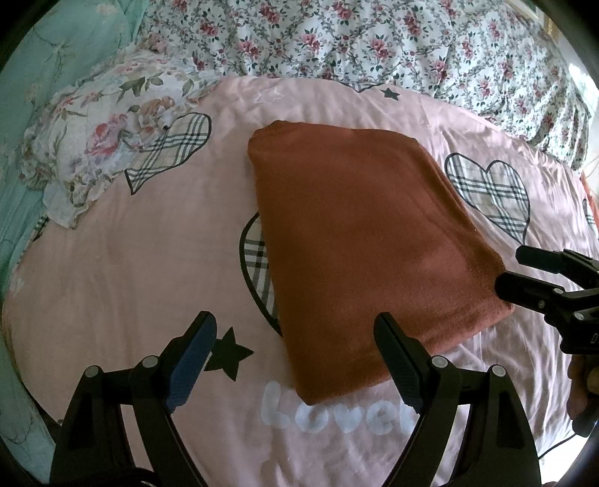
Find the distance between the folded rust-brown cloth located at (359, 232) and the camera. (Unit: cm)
Roughly 20.7 centimetres
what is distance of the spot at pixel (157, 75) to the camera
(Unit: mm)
Roughly 306 millimetres
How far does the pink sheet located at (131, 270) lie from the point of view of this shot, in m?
Roughly 0.222 metres
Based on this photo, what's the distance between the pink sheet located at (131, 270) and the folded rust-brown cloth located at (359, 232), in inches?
Roughly 10.0 inches
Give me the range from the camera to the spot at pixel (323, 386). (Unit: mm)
Roughly 150 millimetres
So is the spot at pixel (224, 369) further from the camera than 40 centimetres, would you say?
No
